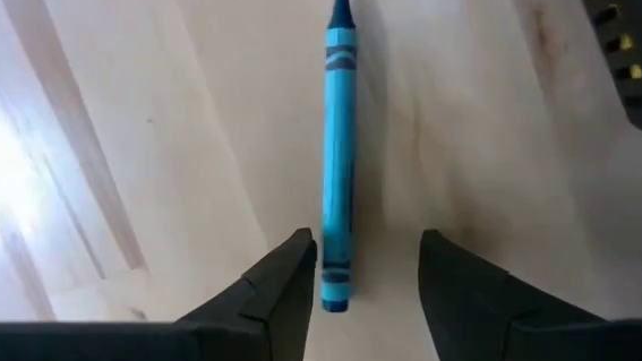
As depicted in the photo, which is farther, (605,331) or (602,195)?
(602,195)

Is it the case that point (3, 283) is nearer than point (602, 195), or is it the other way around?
point (602, 195)

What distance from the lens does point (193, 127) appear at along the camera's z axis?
0.368 ft

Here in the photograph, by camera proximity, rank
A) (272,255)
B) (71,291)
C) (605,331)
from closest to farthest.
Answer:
(605,331) < (272,255) < (71,291)

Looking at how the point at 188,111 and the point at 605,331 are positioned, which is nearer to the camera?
the point at 605,331

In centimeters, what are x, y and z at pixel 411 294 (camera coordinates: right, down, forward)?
(2.6, 3.3, 10.5)

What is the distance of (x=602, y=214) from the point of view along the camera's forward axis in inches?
3.63

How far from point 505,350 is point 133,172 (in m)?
0.112

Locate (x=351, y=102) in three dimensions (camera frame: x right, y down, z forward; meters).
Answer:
(0.008, -0.021, 0.098)

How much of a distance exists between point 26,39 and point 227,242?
0.299 feet

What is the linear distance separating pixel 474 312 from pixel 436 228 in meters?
0.034

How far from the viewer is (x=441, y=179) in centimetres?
10.0

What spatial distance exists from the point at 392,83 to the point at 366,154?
2.1 centimetres

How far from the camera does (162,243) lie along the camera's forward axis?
0.391ft

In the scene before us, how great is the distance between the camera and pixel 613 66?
0.084 m

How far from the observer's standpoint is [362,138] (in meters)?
0.102

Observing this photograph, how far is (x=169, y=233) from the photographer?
0.388 ft

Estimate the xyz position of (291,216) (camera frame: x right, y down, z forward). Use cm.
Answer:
(-0.9, 1.1, 10.9)

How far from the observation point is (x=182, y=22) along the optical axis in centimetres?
10.9

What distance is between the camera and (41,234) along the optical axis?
0.420 ft

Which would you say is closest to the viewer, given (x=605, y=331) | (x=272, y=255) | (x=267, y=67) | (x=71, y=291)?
(x=605, y=331)

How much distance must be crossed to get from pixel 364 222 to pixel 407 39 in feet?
0.169

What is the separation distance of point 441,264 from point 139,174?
9.4 cm
